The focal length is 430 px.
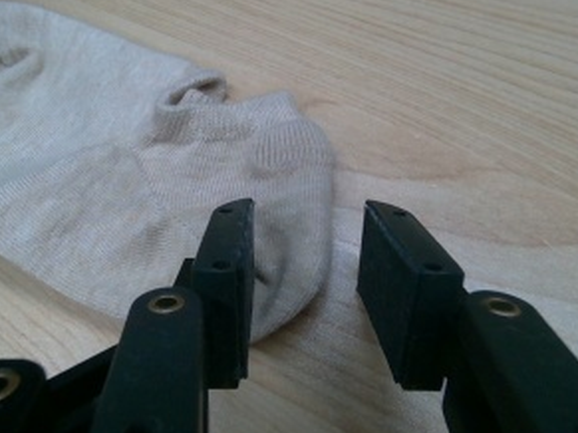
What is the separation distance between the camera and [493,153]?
0.423ft

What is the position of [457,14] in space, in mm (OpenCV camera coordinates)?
(61, -73, 160)

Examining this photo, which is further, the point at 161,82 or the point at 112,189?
the point at 161,82

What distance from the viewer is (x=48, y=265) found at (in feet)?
0.327

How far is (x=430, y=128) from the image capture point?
0.441 feet

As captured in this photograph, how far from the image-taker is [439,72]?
14.6 cm

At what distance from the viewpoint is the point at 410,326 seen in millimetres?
72

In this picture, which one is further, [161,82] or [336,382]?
[161,82]

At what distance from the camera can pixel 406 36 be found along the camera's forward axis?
15.5 centimetres

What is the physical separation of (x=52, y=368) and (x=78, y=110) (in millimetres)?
77

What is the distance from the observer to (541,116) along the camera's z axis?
0.135 metres

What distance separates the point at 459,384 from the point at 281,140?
0.070 metres

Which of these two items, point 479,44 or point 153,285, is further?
point 479,44

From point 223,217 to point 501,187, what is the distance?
0.270 ft

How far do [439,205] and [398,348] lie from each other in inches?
2.24

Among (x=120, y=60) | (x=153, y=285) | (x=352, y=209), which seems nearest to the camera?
(x=153, y=285)

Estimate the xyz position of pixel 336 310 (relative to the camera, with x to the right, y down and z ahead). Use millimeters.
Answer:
(11, 23, 104)

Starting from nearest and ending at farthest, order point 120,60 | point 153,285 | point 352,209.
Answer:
point 153,285 → point 352,209 → point 120,60

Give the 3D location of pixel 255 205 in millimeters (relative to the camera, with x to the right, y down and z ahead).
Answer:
(-8, -3, 103)

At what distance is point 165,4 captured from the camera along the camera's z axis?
0.171 metres

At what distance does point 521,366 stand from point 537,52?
0.131 metres

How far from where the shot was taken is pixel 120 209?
10.5 centimetres
